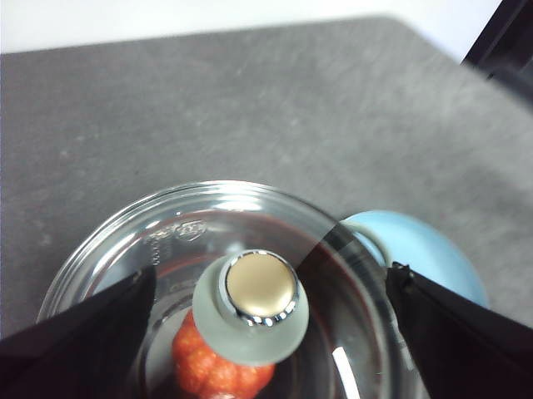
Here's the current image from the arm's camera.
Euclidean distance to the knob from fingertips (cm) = 8
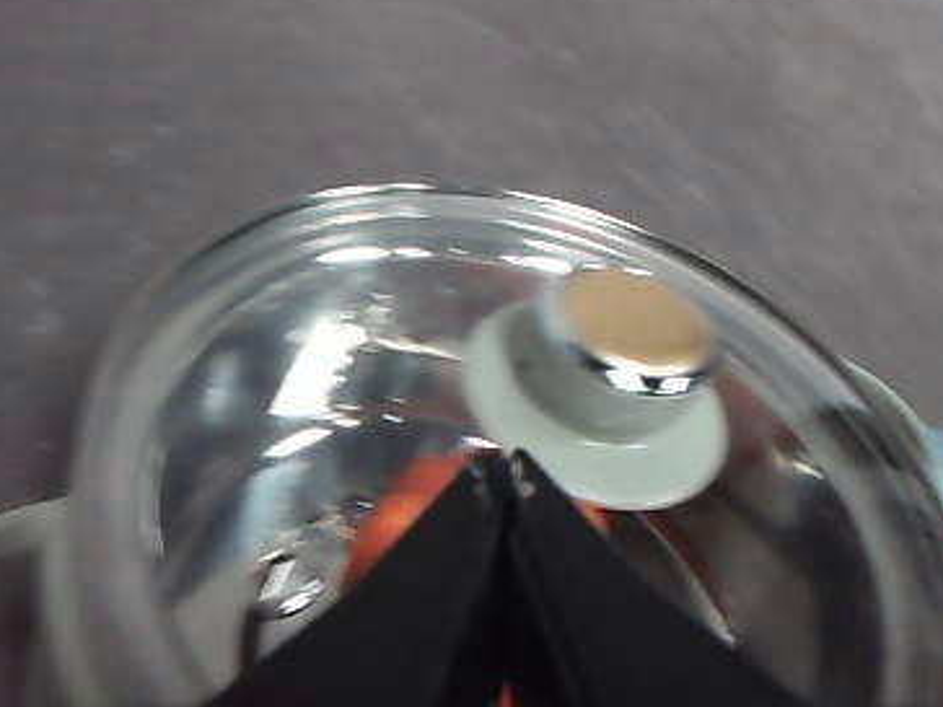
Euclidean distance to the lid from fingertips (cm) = 15
